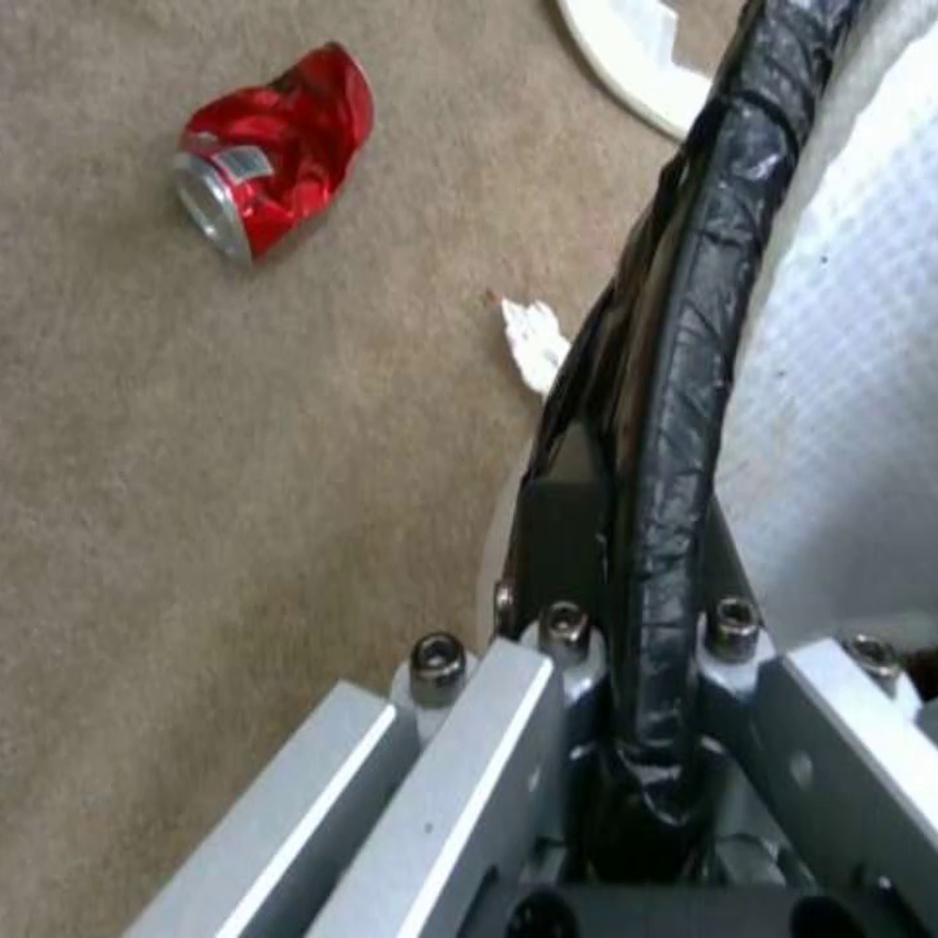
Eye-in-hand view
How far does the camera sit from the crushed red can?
14.3 in from the camera.
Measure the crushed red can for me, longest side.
I'd guess 5.0 in.
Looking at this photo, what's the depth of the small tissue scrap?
Approximately 19.7 in.
